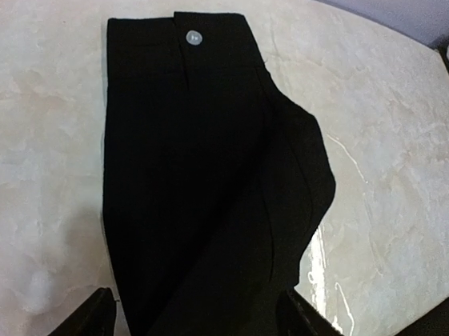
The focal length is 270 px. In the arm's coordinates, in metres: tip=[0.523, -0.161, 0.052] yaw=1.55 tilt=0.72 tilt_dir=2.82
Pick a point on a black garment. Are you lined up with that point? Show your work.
Black garment: pixel (221, 184)
Spot straight below the gripper: (173, 282)
Gap right in the picture ≈ 0.029 m
Gap up in the picture ≈ 0.056 m
Picture right, in the arm's axes = (cos(yaw), sin(yaw)) = (cos(1.55), sin(1.55)) = (0.021, 1.000)
Picture up, in the arm's axes = (-sin(yaw), cos(yaw)) = (-1.000, 0.021)
Move = gap right × picture right + gap up × picture up = 0.029 × (0.021, 1.000) + 0.056 × (-1.000, 0.021) = (-0.055, 0.030) m
New position = tip + move = (0.523, -0.161) + (-0.055, 0.030) = (0.468, -0.131) m
Distance to move = √((-0.055)² + 0.030²) = 0.063 m
Lined up (within 0.02 m)? 0.063 ≥ 0.02, so no
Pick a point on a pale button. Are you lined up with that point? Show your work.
Pale button: pixel (194, 38)
Spot straight below the gripper: (173, 282)
Gap right in the picture ≈ 0.012 m
Gap up in the picture ≈ 0.160 m
Picture right, in the arm's axes = (cos(yaw), sin(yaw)) = (cos(1.55), sin(1.55)) = (0.021, 1.000)
Picture up, in the arm's axes = (-sin(yaw), cos(yaw)) = (-1.000, 0.021)
Move = gap right × picture right + gap up × picture up = 0.012 × (0.021, 1.000) + 0.160 × (-1.000, 0.021) = (-0.160, 0.015) m
New position = tip + move = (0.523, -0.161) + (-0.160, 0.015) = (0.363, -0.146) m
Distance to move = √((-0.160)² + 0.015²) = 0.161 m
Lined up (within 0.02 m)? 0.161 ≥ 0.02, so no
